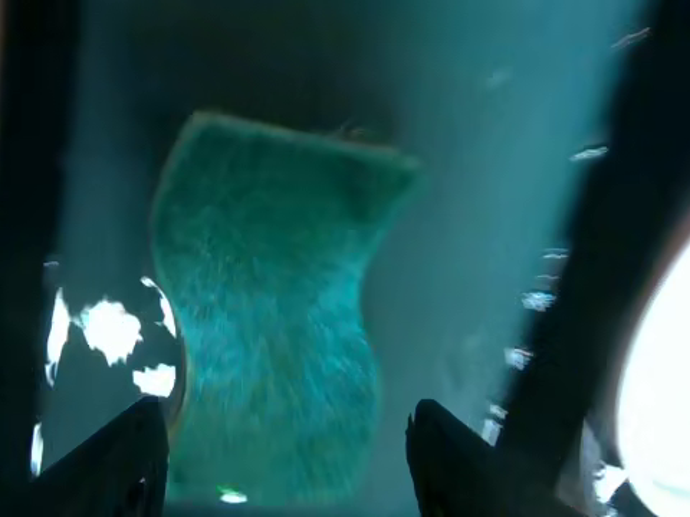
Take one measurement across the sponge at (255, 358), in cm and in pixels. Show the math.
Physical size ≈ 11.1 cm
Edges: (233, 492), (295, 131)
Size in pixels = √((295 − 233)² + (492 − 131)²) = 366 px
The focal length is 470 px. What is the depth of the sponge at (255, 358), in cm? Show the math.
Distance = focal length × physical size / size in pixels = 470 × 11.1 / 366 = 14.3 cm
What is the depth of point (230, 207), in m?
0.13
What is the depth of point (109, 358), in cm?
15.7
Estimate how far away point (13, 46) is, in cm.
12.9
